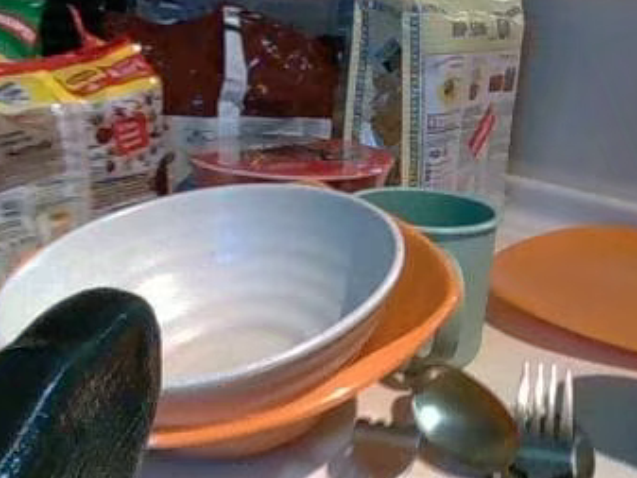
Give me the range from the camera to the spot at 560,320. Report lengths in millimetres.

429

The spot at 558,424 is how far from the camera (millimetres)?

325

How much distance separates the camera from the spot at 208,201 (millimetres)?

383

Which has more distance from the camera: the spot at 61,16 or the spot at 125,390?

spot at 61,16

Is the spot at 80,50 less than 200 millimeters from the camera?

No

How far away does the spot at 380,44 sit from the point where this was shot (millimetres)?

565

How far apart, point to point, are the spot at 560,320 and the spot at 80,50 (millimetres)?

345

How far off is the spot at 61,16 from the spot at 380,44 (millimetres)?

239

